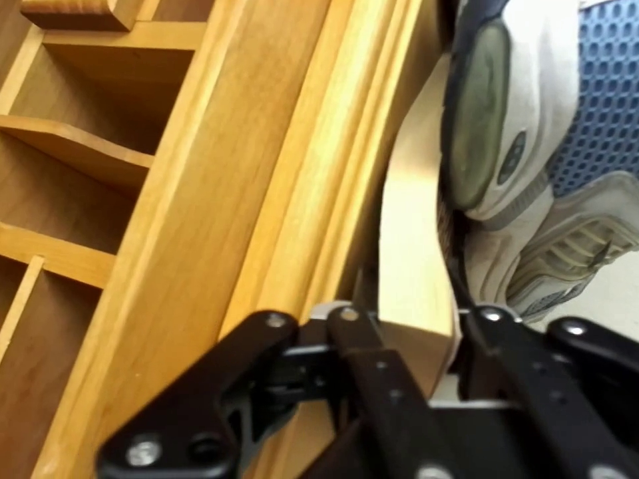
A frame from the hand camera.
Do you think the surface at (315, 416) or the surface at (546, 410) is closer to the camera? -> The surface at (546, 410)
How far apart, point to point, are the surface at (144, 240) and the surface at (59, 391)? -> 0.183 meters
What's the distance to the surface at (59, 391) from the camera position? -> 0.289 meters
